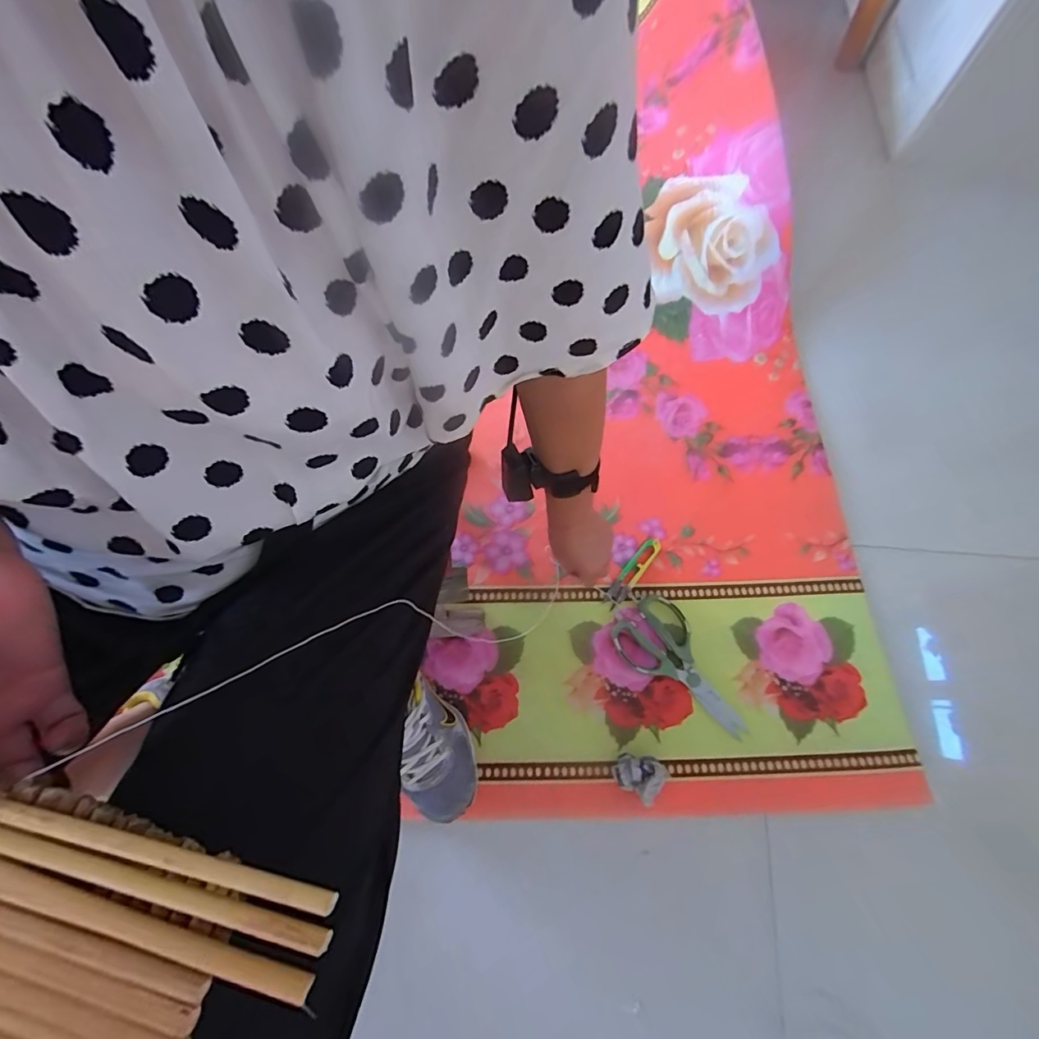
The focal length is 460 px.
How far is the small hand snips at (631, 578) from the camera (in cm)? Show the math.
Edge pixels: (660, 542), (609, 603)
True size: about 11.6 cm
Size in the image = sqrt((660 - 609)^2 + (603 - 542)^2) = 80 px
Distance from the camera = focal length * true size / size in the image = 460 * 11.6 / 80 = 66.7 cm
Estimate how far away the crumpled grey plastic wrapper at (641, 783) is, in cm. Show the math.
Edge pixels: (616, 759), (661, 790)
True size: about 6.7 cm
Size in the image = sqrt((661 - 616)^2 + (790 - 759)^2) = 55 px
Distance from the camera = focal length * true size / size in the image = 460 * 6.7 / 55 = 56.0 cm
